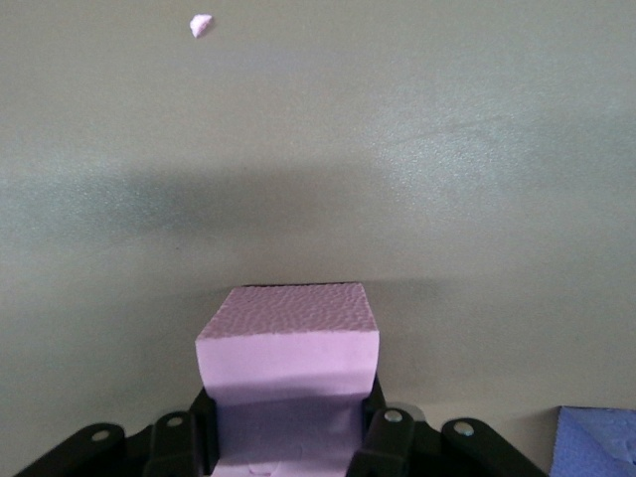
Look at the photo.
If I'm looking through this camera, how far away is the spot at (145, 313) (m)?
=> Approx. 0.186 meters
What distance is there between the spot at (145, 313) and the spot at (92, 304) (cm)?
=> Approx. 2.6 centimeters
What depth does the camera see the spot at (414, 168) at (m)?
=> Approx. 0.172 meters
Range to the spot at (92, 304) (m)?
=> Approx. 0.187 meters
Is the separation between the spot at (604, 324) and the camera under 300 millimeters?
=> Yes
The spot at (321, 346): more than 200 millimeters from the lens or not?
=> No
